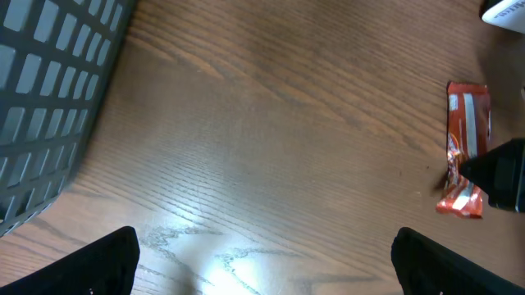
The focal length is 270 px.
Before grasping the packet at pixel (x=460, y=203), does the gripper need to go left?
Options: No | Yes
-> No
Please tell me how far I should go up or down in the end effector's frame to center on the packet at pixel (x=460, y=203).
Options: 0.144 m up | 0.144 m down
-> 0.144 m down
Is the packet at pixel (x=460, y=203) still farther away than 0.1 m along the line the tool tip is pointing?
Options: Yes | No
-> Yes
